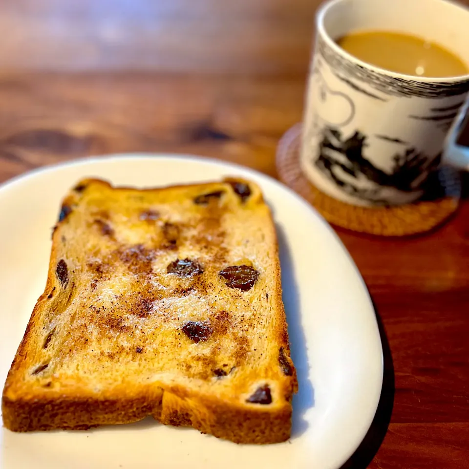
At what distance from the camera does the dark raisin at (240, 277) appear? Looks like 0.306 metres.
At what distance from the camera does point (237, 378) appear? Looks like 0.277 metres.
At what distance from the camera does point (259, 39) appear? Looks like 0.487 metres.
At what distance from the camera does point (110, 195) appear? Looks like 0.336 metres.
At what distance from the camera does the woven coaster at (372, 216) appear? Looks like 0.366 metres.
At what distance from the camera does point (36, 110) appear? Looks like 0.408 metres.
